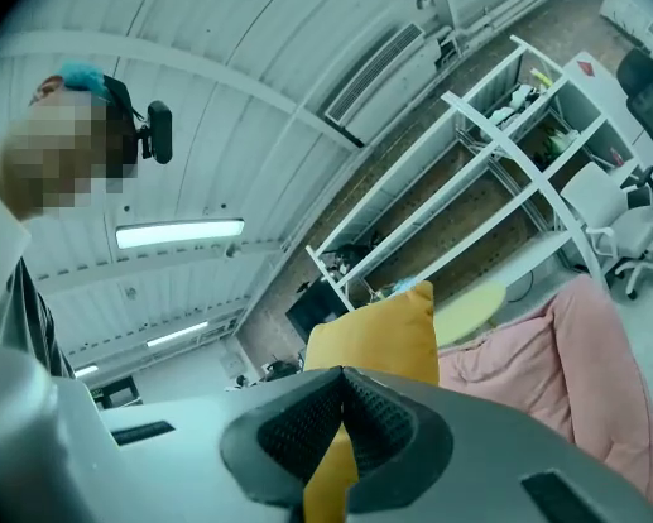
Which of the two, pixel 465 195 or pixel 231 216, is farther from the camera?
pixel 231 216

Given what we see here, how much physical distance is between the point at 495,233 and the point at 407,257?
3.396 feet

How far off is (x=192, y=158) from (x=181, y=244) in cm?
118.4

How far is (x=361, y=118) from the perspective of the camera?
1792 mm

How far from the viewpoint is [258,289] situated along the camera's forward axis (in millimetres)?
4264

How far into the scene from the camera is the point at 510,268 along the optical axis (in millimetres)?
1242

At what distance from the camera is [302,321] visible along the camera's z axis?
113.65 inches

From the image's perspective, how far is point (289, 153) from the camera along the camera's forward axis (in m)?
2.131

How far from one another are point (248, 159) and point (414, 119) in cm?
198.6

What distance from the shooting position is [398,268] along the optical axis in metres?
2.292

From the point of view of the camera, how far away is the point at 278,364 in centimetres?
254.1

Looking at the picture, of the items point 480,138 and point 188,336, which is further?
point 188,336

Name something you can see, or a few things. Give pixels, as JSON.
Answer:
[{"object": "pillow", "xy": [375, 330]}]

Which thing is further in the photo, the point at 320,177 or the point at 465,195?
the point at 320,177

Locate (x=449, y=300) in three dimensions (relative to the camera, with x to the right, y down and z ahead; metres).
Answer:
(1.419, 0.433, 1.933)

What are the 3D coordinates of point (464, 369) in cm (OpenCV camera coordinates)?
(36.9, 28.9, 39.3)

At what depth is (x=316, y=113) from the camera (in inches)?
71.89

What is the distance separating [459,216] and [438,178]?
1.585 ft
